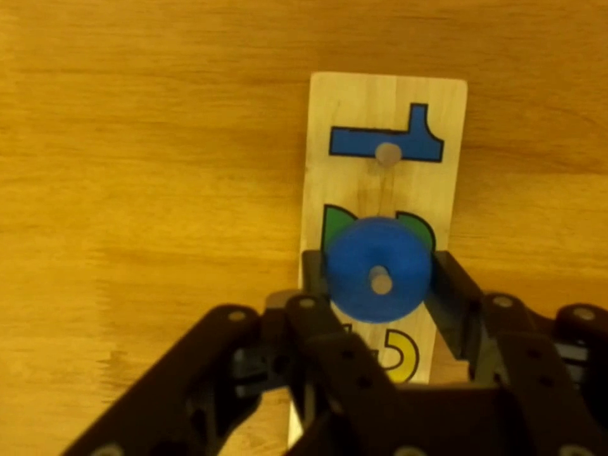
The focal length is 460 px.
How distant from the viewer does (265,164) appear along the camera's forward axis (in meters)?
0.175

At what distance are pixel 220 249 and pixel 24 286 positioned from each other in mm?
82

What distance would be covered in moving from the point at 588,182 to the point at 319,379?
0.458ft

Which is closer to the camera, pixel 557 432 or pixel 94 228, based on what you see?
pixel 557 432

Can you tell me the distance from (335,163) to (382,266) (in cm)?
4.3

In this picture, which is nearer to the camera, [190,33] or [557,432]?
[557,432]

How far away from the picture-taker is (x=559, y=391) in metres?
0.086

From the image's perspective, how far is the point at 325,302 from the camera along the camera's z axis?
128 mm

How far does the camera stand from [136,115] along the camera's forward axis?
6.76 inches

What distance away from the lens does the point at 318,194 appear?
0.175 meters

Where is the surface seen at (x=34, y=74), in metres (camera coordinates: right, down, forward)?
(-0.098, -0.056, 0.169)

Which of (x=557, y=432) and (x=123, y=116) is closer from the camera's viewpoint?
(x=557, y=432)

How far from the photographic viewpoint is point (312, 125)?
0.557 feet

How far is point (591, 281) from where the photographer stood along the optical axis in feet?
0.603

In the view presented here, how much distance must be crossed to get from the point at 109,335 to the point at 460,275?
0.141 m

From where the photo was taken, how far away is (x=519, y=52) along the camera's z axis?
0.165m

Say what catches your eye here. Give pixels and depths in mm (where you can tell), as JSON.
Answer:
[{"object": "wooden platform", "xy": [335, 181], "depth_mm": 174}, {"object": "blue ring", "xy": [380, 247]}, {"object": "thin peg", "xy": [380, 280], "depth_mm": 153}]

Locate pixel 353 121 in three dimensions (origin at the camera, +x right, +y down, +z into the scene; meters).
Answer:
(0.018, -0.039, 0.169)
